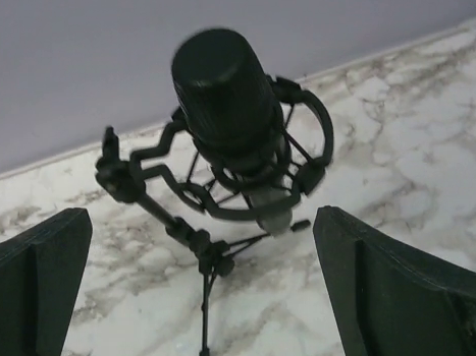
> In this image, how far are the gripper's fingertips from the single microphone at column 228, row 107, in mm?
roughly 56 mm
